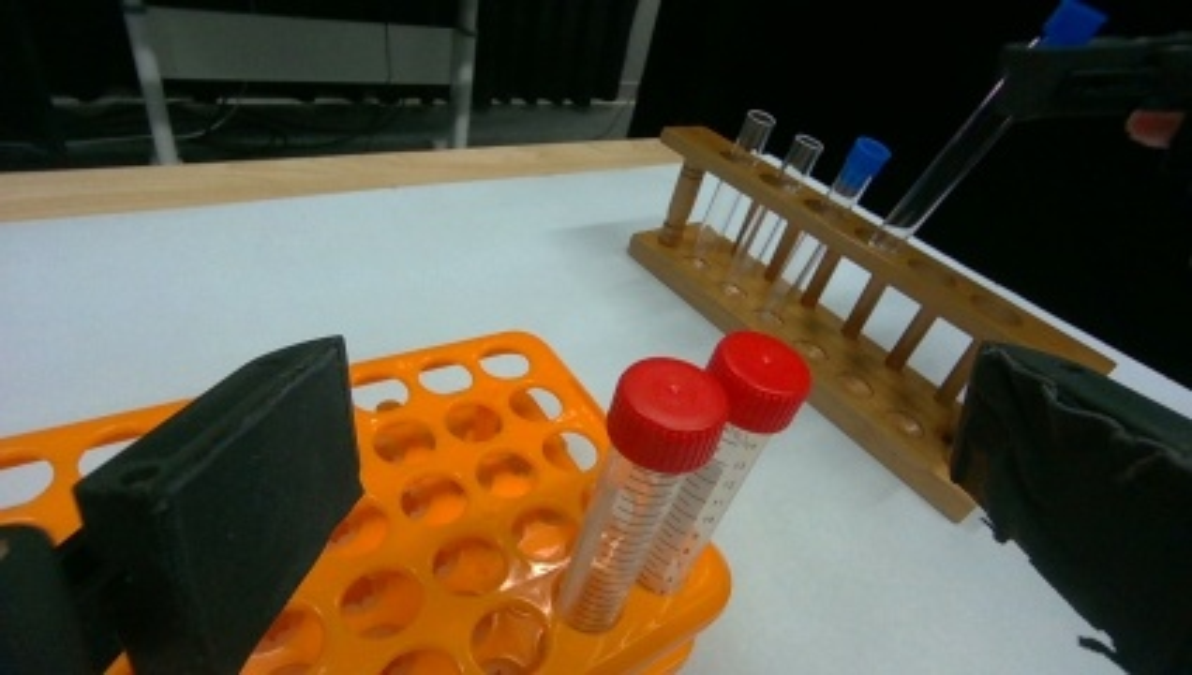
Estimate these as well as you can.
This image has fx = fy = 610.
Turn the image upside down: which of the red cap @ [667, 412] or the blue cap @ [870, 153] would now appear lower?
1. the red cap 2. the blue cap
2. the blue cap
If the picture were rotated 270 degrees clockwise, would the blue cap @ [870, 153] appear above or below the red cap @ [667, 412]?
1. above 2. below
1. above
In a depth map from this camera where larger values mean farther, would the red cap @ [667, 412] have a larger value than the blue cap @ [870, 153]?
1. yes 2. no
2. no
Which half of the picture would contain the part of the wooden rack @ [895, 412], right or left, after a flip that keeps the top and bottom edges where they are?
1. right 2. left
2. left
